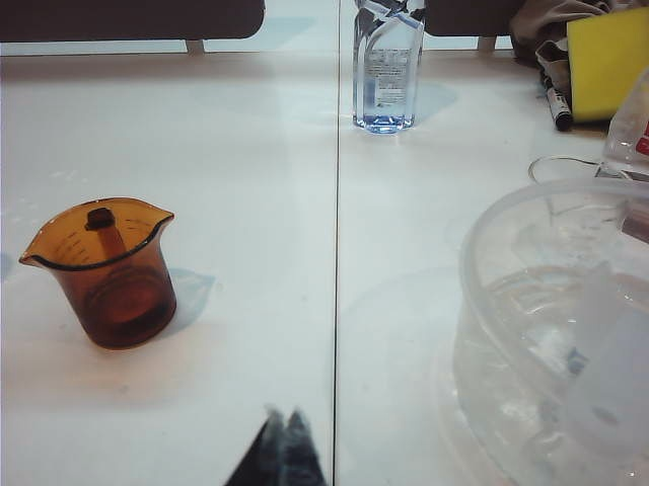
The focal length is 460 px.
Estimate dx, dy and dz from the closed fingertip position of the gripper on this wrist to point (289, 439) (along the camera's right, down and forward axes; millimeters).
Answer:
(-9, 52, 112)

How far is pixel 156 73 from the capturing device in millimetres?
586

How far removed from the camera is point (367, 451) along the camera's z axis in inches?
8.03

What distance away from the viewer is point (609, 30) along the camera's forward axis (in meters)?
0.43

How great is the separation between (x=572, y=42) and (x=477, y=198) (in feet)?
0.72

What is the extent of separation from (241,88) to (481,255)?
1.347 feet

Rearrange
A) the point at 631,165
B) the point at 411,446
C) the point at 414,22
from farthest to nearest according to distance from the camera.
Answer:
the point at 414,22 → the point at 631,165 → the point at 411,446

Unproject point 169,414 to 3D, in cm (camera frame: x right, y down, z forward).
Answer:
(-7.6, 8.2, 21.9)

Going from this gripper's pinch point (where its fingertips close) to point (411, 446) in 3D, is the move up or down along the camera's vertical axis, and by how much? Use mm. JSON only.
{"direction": "down", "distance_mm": 54}

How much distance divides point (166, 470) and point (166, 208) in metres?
0.21

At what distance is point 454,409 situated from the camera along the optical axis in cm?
21.9

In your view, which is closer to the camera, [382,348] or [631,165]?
[382,348]

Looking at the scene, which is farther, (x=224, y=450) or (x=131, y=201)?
(x=131, y=201)

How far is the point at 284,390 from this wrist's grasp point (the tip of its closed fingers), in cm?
13.8

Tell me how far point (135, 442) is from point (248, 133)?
12.33 inches

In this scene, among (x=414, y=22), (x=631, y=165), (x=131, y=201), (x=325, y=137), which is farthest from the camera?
(x=325, y=137)

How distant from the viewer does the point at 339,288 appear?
0.929ft

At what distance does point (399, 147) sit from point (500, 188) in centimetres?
10.3

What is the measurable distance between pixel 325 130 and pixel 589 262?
27.8 cm

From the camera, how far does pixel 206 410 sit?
220 mm

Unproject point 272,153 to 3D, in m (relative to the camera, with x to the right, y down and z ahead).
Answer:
(-0.053, -0.080, 0.420)

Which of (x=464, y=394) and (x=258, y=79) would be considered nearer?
(x=464, y=394)

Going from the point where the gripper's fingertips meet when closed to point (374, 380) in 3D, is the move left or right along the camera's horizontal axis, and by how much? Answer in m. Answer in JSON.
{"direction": "right", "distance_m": 0.031}

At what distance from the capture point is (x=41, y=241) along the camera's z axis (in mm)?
228

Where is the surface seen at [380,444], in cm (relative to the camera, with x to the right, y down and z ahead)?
(2.2, 9.1, 20.6)

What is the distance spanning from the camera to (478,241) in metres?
0.22

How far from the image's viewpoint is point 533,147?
0.42m
